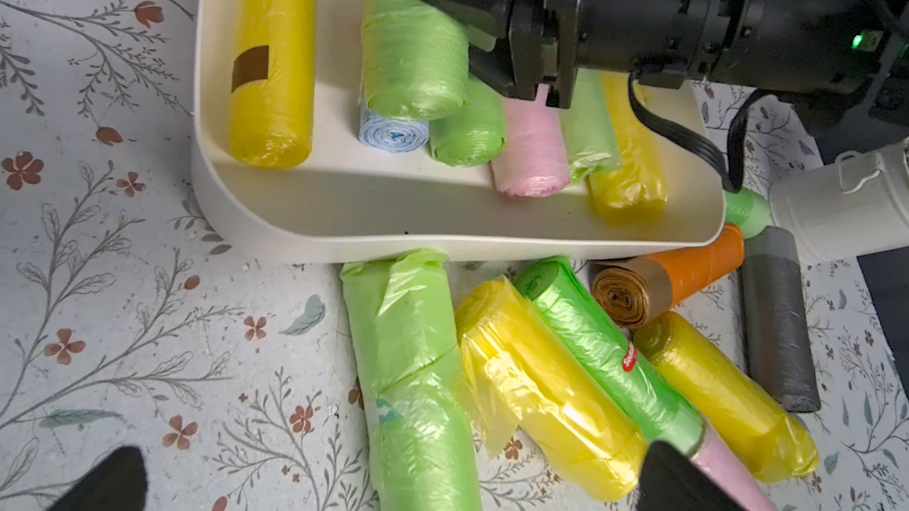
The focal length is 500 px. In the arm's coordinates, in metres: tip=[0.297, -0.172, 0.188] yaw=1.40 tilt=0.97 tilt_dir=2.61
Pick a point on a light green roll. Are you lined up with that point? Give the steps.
Light green roll: pixel (410, 50)
Where the gripper would land, going straight down: (221, 441)
Error right in the image ≈ 0.047 m
Error up in the image ≈ 0.156 m
Image right, in the arm's axes = (cos(yaw), sin(yaw)) = (cos(1.40), sin(1.40)) = (0.170, 0.985)
Image up, in the arm's axes = (-sin(yaw), cos(yaw)) = (-0.985, 0.170)
Move = error right * image right + error up * image up = 0.047 * (0.170, 0.985) + 0.156 * (-0.985, 0.170) = (-0.146, 0.073) m
New position = tip + move = (0.297, -0.172) + (-0.146, 0.073) = (0.151, -0.099) m
Length of the move = sqrt((-0.146)^2 + 0.073^2) = 0.163 m
Lined up (within 0.02 m)? 0.163 >= 0.02, so no
